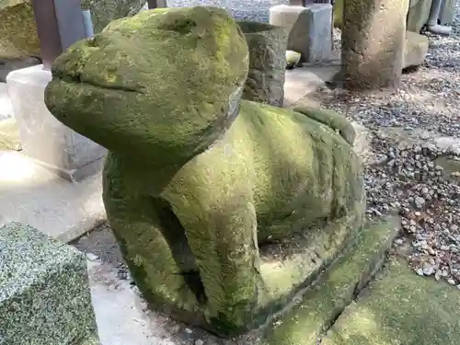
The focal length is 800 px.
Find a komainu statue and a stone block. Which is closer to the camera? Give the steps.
Komainu statue: at (208, 166), depth ~ 138.8 cm
Stone block: at (49, 129), depth ~ 234.1 cm
Depths: 138.8 < 234.1
Closer to the camera: komainu statue
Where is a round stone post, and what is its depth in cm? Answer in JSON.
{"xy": [265, 63], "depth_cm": 266.4}
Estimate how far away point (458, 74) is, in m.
3.466
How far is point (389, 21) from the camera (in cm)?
304.0
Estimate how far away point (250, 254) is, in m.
1.478
